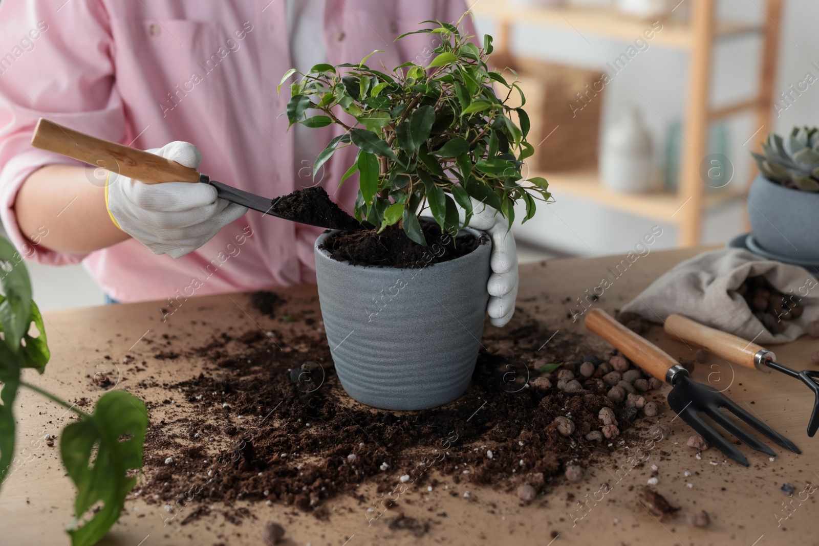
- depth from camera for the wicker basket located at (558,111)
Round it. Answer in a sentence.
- Its depth is about 78 in.
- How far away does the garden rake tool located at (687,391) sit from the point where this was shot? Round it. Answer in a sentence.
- It's about 33 in away.
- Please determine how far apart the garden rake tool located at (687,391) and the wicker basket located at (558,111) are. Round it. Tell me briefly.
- roughly 48 in
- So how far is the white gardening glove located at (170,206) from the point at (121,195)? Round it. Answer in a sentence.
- I get 2 in.
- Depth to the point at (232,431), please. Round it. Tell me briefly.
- Roughly 33 in from the viewpoint.
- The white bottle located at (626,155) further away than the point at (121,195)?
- yes
